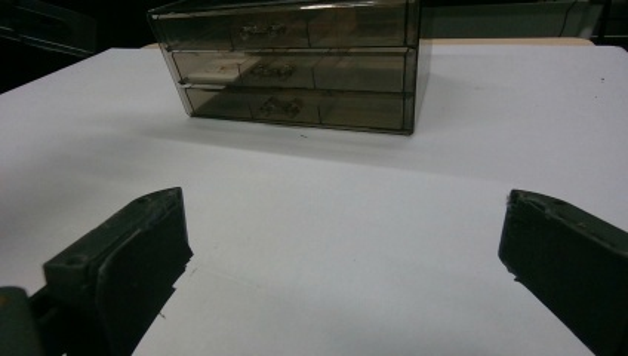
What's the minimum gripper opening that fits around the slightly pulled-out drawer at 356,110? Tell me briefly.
Looks like 3.0 cm.
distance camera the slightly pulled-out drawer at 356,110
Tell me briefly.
The slightly pulled-out drawer at 356,110 sits about 26.3 cm away.
